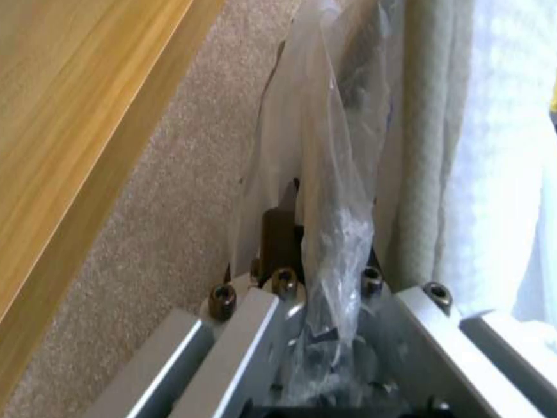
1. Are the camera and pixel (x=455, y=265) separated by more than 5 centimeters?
yes
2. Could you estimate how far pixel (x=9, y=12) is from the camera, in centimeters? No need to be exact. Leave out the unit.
27
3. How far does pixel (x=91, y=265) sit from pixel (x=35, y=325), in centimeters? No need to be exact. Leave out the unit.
6
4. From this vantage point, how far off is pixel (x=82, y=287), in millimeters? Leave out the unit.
316
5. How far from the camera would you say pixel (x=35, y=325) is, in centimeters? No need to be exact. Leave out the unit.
27
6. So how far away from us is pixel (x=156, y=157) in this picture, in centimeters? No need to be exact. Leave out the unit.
38
